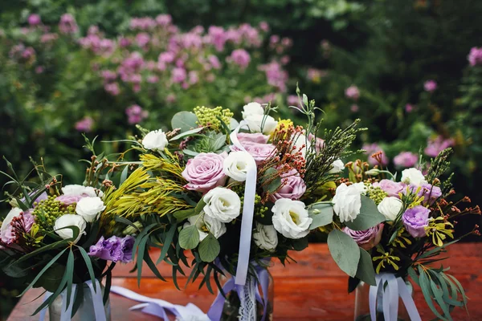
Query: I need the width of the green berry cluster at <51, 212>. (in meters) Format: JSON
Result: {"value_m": 0.057}
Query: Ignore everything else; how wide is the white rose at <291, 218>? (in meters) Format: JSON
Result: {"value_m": 0.061}
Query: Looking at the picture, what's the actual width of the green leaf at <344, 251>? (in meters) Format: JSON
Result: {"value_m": 0.036}
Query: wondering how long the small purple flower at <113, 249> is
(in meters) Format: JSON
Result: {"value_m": 0.060}
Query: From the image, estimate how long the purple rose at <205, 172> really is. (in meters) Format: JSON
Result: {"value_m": 0.072}
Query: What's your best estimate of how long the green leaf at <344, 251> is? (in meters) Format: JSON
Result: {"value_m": 0.067}
